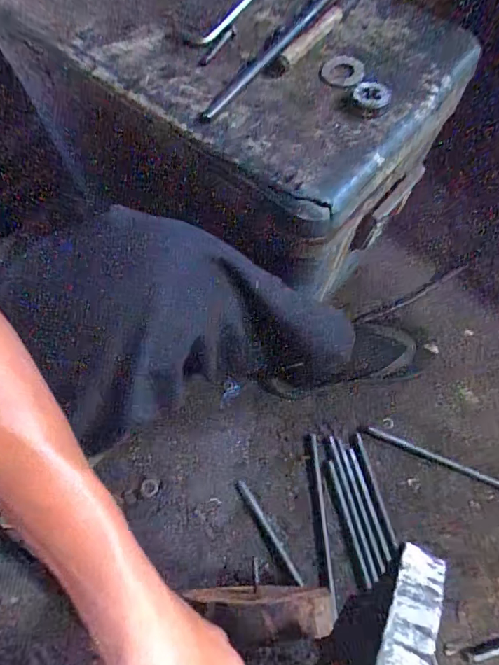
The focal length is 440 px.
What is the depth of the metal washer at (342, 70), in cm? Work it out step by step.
Edge pixels: (319, 71), (364, 71)
True size: about 4.6 cm
Apparent size = 364 - 319 = 45 px
Depth = focal length * true size / apparent size = 440 * 4.6 / 45 = 45.0 cm
